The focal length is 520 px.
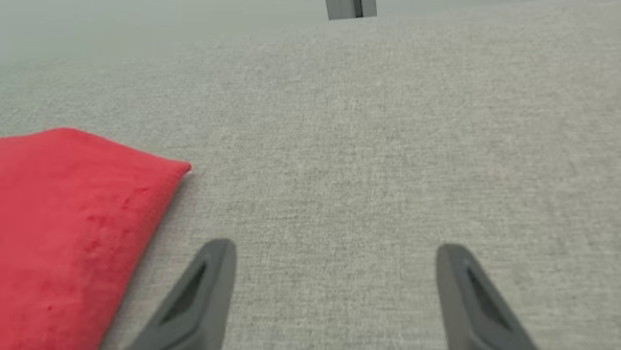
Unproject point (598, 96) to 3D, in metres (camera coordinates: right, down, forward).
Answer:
(0.133, -0.036, 0.233)

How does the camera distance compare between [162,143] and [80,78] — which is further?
[80,78]

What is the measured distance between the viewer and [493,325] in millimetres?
82

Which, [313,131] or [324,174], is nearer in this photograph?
[324,174]

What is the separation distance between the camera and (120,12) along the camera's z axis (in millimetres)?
736

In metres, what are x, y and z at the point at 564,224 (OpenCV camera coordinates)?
(0.088, 0.017, 0.172)

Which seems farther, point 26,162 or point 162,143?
point 162,143

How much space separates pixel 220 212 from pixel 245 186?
0.058ft

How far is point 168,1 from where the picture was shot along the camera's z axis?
71.5 centimetres

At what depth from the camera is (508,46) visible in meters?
0.29

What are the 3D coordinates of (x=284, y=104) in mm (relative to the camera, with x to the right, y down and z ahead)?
(-13, -36, 275)

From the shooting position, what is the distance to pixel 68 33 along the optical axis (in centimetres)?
76.8

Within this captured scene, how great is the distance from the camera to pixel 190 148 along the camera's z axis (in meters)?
0.26

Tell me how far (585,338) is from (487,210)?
59 mm

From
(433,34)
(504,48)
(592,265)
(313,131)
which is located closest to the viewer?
(592,265)

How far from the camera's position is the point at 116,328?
170 mm

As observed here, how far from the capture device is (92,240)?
171 millimetres

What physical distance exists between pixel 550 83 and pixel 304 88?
0.13 m

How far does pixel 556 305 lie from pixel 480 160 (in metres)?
0.08

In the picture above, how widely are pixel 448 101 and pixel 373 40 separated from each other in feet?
0.34

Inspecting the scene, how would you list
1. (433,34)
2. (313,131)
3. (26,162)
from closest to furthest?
(26,162), (313,131), (433,34)

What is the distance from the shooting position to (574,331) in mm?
140

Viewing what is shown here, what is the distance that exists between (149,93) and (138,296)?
0.556 feet
